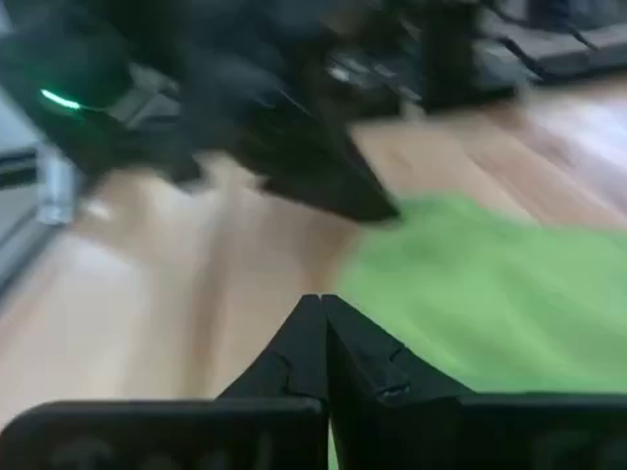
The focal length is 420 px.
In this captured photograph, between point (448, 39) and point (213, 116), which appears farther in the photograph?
point (448, 39)

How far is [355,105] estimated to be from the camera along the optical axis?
16.57 inches

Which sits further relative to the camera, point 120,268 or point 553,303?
point 120,268

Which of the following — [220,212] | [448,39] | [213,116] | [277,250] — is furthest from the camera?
[448,39]

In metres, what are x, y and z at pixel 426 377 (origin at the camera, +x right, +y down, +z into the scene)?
(0.017, 0.022, 0.066)

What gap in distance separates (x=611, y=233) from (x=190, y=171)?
8.44 inches

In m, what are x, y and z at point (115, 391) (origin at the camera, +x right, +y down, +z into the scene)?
(-0.086, 0.068, 0.177)

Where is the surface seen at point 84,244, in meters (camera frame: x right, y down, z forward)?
(-0.165, 0.007, 0.292)

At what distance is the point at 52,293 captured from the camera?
0.804 feet

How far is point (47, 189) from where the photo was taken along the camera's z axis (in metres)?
0.340

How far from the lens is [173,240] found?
0.280 m

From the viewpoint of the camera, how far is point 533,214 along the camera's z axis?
254 millimetres

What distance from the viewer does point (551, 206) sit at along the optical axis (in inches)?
10.18

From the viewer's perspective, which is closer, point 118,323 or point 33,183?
point 118,323

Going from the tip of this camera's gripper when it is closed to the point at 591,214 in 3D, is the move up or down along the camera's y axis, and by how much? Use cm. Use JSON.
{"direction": "up", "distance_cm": 3.0}

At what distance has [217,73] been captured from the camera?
166 millimetres

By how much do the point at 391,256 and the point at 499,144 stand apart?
169 mm

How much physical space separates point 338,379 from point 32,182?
447 mm

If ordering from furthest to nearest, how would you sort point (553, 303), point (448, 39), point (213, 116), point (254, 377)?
1. point (448, 39)
2. point (553, 303)
3. point (213, 116)
4. point (254, 377)

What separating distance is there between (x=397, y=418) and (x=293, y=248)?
200 mm

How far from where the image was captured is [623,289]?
0.196 meters

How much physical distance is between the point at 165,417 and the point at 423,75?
43.7 cm

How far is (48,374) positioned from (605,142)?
1.248ft

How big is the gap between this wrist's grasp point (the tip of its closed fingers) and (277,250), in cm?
14.7

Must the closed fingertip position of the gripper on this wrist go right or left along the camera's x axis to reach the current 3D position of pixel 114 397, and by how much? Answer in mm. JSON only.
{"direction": "left", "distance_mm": 86}

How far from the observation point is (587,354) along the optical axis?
0.553 ft

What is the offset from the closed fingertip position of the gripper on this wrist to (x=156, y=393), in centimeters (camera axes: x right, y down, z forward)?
(-6.7, 4.8, 6.4)
